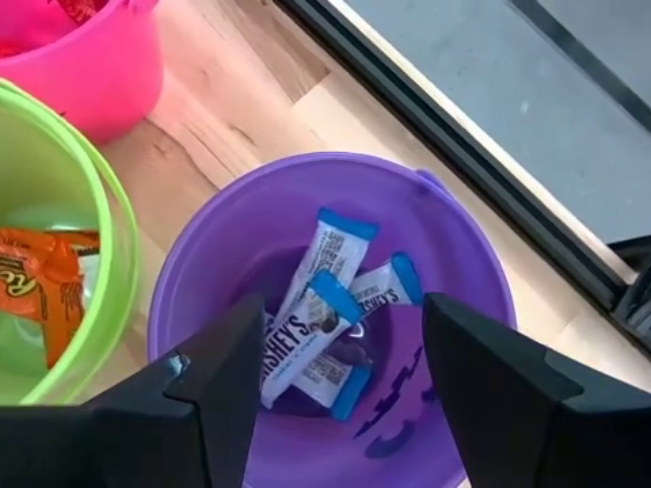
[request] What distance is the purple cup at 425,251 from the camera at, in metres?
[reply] 0.23 m
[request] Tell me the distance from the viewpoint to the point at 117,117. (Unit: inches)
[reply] 11 in
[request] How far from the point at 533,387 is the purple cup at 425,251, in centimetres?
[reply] 16 cm
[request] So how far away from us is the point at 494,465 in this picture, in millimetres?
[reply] 77 mm
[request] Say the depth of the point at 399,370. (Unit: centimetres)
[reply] 27 cm
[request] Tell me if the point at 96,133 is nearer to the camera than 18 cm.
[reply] No
